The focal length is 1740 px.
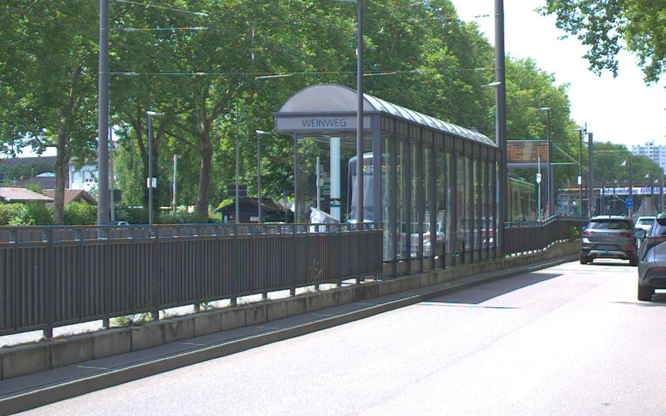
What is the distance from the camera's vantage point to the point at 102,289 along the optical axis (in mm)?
15703

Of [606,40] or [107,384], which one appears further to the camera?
[606,40]

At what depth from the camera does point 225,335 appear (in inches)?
741

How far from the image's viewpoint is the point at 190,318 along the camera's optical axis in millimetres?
18122

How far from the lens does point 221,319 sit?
61.7 feet

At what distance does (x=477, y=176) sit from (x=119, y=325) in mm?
22887

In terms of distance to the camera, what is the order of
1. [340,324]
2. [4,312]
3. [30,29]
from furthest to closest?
[30,29]
[340,324]
[4,312]

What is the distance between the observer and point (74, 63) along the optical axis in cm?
6640

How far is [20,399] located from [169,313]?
476 centimetres

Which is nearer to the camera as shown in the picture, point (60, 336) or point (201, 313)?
point (60, 336)

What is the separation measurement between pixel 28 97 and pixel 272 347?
200ft

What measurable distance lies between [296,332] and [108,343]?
5.03 meters

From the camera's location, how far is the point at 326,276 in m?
24.1

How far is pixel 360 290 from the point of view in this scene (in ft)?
84.0

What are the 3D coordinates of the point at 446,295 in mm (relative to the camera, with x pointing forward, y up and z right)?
(30192, -1514, 1979)

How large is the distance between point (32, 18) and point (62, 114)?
14.0m

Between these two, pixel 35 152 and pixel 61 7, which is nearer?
pixel 61 7

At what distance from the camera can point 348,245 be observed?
25515 millimetres

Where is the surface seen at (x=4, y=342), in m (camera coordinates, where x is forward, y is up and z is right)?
(13.61, -1.05, -2.56)

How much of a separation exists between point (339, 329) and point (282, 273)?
3.38ft

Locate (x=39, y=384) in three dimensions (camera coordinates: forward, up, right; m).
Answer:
(13.59, -1.37, -2.28)

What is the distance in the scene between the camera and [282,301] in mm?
21689

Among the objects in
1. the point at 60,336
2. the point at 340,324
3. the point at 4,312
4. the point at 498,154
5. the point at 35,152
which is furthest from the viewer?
the point at 35,152
